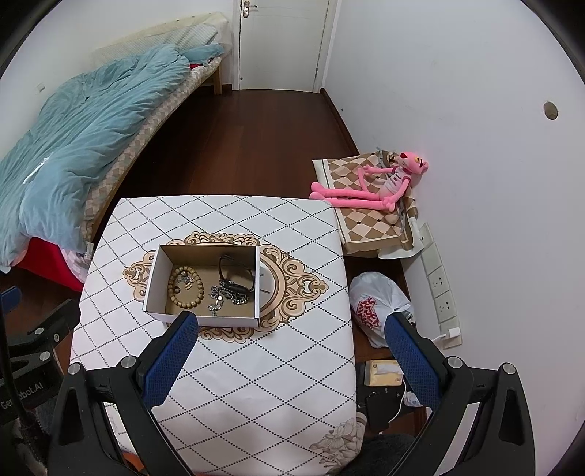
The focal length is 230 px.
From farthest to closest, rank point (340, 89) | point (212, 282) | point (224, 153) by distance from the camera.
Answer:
point (340, 89), point (224, 153), point (212, 282)

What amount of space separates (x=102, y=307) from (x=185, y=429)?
0.285 metres

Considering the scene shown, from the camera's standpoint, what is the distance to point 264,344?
34.4cm

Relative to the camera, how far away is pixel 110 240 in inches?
15.93

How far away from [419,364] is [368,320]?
0.645 metres

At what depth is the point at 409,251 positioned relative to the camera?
2.483 feet

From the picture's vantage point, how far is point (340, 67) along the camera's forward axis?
139.8 centimetres

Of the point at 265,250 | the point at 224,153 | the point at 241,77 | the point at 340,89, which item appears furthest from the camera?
the point at 241,77

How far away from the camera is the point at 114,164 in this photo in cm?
54.5

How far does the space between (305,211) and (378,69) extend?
1050 millimetres

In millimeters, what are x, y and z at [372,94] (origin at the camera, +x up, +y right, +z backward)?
(865, 456, -986)

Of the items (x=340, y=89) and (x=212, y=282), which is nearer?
(x=212, y=282)

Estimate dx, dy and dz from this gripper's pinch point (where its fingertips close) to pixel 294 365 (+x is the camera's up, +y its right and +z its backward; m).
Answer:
(-0.151, 0.003, -0.201)

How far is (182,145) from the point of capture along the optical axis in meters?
1.293

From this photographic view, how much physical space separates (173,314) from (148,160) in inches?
51.90

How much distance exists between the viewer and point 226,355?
32.6 centimetres

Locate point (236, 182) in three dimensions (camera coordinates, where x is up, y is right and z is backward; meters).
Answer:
(0.354, -0.291, -1.145)

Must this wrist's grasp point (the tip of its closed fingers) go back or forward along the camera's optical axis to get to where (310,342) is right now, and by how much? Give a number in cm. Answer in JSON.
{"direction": "forward", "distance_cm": 22.3}

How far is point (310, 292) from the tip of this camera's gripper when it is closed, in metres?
0.275

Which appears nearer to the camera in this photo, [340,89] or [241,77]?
[340,89]

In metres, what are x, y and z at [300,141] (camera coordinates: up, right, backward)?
(0.735, 0.064, -1.418)

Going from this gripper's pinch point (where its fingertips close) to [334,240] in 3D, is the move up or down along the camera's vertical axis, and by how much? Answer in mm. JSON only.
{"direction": "up", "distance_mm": 54}

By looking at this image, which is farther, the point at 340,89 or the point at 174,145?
the point at 340,89

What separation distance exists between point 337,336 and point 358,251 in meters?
0.457

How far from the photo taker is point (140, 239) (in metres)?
0.417

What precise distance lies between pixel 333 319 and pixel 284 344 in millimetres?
97

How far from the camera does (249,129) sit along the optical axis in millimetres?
1447
